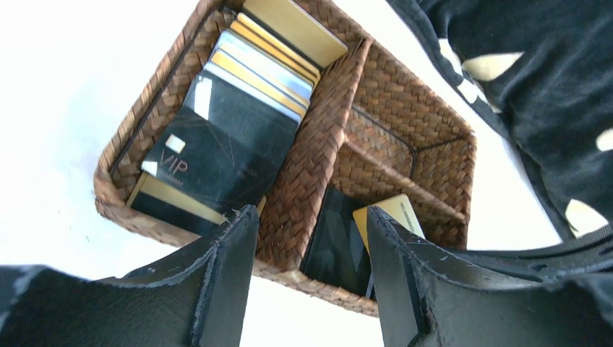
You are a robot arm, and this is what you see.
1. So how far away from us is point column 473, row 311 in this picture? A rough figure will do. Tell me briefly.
About 52mm from the camera.
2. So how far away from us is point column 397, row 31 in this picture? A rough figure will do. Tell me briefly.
About 391mm from the camera.
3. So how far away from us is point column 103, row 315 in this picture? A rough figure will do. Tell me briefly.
About 45mm from the camera.
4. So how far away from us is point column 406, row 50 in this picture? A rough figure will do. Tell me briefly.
About 394mm from the camera.
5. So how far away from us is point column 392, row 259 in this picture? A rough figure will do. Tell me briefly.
About 103mm from the camera.
